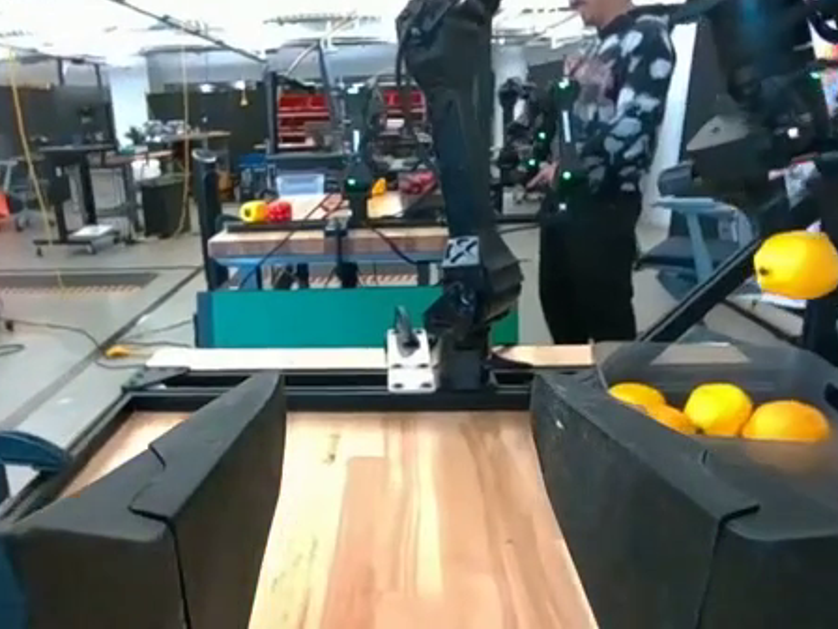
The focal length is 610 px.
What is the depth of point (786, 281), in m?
0.44
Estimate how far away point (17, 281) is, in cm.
494.5
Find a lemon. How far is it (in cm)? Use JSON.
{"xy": [721, 403], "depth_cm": 52.2}
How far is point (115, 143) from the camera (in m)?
5.13
